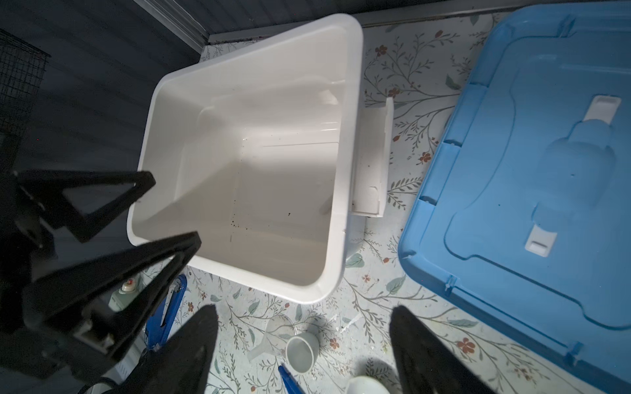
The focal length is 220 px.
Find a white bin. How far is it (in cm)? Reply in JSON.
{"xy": [250, 155], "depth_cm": 45.8}
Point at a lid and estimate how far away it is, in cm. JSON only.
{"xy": [516, 238], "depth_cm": 24.1}
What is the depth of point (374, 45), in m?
0.363
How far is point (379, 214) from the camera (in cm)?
18.7
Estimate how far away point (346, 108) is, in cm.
18.0
